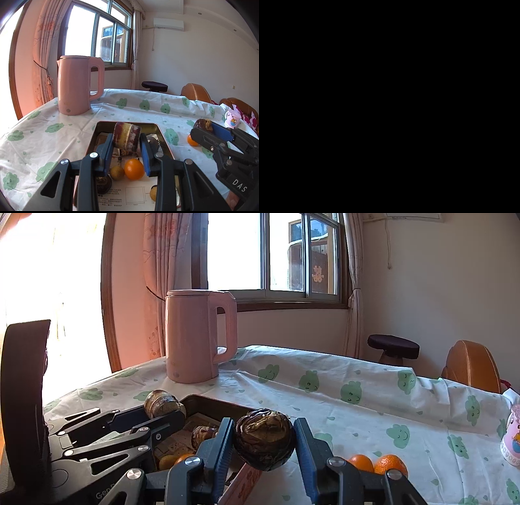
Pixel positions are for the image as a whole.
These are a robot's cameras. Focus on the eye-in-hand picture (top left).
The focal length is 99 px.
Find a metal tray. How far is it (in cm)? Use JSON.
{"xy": [163, 139], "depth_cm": 19.0}
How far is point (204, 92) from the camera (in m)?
1.107
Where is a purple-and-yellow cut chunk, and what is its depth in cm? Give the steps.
Position in the image: (126, 138)
Opposite edges: (113, 134), (139, 139)
Span in the image = √((139 - 113)² + (139 - 134)²) = 26 px
Actual span ≈ 2.8 cm
Distance from the camera = focal length × actual span / span in the image = 99 × 2.8 / 26 = 10.7 cm
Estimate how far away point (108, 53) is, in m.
1.601
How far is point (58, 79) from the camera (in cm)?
28.2
